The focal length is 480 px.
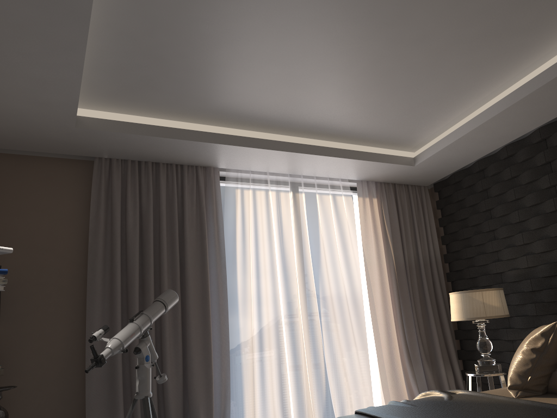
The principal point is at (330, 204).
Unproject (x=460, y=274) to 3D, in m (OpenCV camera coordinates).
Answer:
(1.34, 0.73, 4.97)

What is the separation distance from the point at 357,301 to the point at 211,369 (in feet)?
5.20

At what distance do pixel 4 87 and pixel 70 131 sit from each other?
0.64 meters

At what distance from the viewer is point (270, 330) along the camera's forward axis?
4161 mm

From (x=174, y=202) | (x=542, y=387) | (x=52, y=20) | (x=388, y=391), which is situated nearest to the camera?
(x=52, y=20)

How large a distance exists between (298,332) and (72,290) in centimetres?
184

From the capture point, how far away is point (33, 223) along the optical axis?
11.5 ft

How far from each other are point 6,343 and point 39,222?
0.86 metres

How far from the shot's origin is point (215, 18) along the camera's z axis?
8.24ft

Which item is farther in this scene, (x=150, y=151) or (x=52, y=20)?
(x=150, y=151)

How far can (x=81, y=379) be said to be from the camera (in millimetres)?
3425

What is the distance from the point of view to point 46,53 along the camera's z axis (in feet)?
7.80

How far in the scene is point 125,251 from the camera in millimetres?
3735

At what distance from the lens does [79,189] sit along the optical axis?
12.2 ft

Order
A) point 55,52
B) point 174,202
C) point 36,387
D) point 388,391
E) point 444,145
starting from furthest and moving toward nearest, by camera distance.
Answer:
1. point 388,391
2. point 444,145
3. point 174,202
4. point 36,387
5. point 55,52

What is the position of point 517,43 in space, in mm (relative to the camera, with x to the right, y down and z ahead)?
(1170, -1008, 3008)

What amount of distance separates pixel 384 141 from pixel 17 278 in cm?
314

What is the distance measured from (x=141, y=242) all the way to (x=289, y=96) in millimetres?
1652

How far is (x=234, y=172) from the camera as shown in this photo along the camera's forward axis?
434 centimetres

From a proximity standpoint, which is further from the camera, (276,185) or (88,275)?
(276,185)

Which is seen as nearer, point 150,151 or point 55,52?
point 55,52

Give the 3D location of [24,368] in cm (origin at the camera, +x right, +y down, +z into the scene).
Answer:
(-210, 112, 328)

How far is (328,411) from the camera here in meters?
4.20
